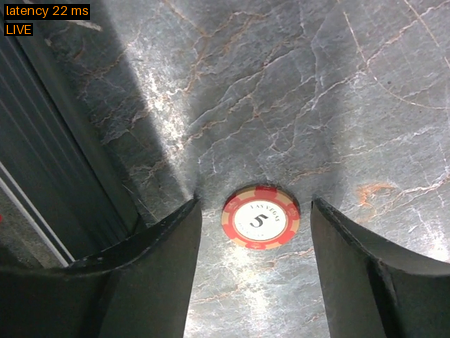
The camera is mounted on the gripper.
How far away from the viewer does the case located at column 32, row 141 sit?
It's about 0.092 m away.
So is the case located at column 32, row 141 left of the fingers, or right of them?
Looks like left.
